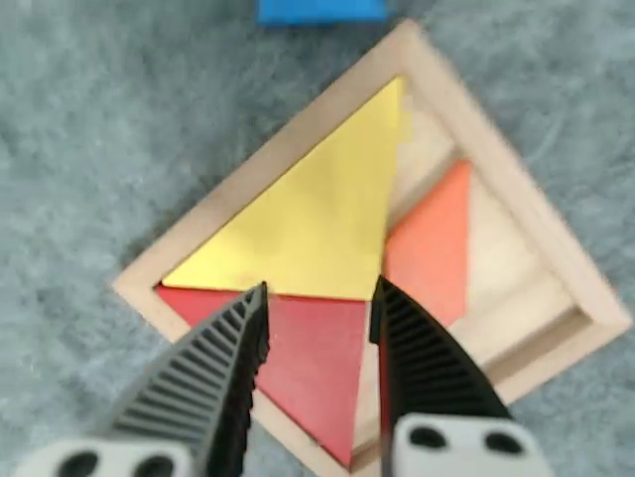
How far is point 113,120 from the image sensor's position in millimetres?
128

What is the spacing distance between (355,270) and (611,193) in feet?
0.257

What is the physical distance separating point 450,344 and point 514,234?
0.172ft

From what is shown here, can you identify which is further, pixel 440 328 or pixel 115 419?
pixel 440 328

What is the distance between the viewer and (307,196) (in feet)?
0.431

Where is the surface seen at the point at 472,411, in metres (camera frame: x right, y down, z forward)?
(0.029, 0.031, 0.083)

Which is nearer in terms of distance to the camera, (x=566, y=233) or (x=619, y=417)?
(x=566, y=233)

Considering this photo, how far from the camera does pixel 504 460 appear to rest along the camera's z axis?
70 mm

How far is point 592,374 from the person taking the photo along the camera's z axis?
15.3 centimetres

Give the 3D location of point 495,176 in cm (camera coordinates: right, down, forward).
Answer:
(5.3, -1.9, 13.0)

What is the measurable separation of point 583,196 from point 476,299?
44 millimetres

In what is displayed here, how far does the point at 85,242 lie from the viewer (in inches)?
5.62

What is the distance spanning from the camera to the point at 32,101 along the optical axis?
0.126 m

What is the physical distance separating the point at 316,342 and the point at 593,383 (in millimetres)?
97

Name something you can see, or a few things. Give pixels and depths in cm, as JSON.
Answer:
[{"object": "red triangle", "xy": [309, 373], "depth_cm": 15.3}]

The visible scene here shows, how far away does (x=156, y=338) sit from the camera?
0.512 feet

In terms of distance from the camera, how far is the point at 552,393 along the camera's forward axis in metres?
0.156

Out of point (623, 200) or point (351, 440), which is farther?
point (351, 440)
